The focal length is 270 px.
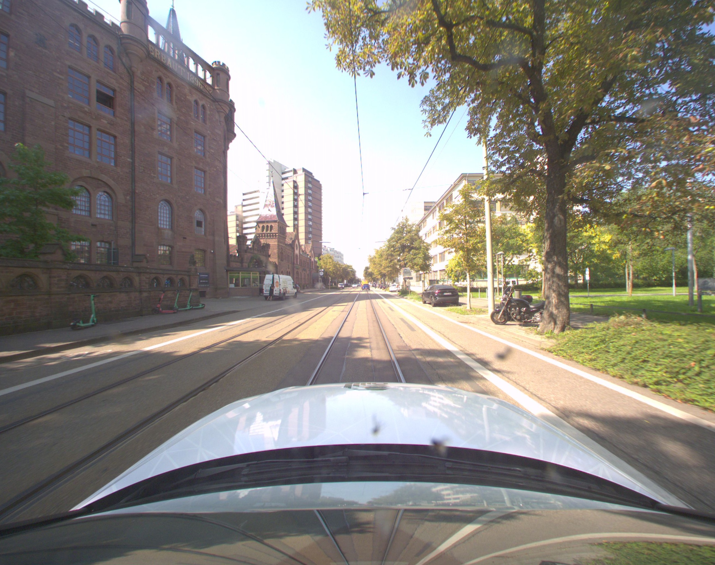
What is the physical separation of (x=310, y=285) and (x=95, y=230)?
52.7 metres

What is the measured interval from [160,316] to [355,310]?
9.80 m

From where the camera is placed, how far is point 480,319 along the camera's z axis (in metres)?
11.3

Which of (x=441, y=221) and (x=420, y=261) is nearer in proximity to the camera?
(x=441, y=221)

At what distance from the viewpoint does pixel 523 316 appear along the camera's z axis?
913 centimetres

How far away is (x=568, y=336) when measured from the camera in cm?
609

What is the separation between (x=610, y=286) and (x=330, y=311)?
3856cm

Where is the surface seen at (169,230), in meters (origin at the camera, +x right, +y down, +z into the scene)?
(-16.41, -4.23, 22.79)

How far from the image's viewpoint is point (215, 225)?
2645 centimetres

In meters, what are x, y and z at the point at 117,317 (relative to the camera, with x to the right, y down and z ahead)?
(-10.30, 1.52, 11.22)

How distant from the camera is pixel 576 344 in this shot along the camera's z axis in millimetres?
5853

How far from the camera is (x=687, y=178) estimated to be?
5218 mm

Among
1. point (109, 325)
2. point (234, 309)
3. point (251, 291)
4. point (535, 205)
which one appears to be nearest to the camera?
point (535, 205)

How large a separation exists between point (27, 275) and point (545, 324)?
15967mm

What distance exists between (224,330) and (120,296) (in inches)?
245

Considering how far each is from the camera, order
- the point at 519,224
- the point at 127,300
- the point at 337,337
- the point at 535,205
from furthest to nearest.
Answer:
the point at 519,224, the point at 127,300, the point at 535,205, the point at 337,337

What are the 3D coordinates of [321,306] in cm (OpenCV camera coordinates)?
(-291, 178, 1897)

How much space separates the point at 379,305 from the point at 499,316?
1033cm

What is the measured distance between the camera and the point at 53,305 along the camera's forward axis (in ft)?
29.4

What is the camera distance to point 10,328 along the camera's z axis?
7858 mm

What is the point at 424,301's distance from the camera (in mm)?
20957

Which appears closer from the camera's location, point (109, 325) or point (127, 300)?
point (109, 325)

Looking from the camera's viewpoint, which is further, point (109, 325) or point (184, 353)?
point (109, 325)
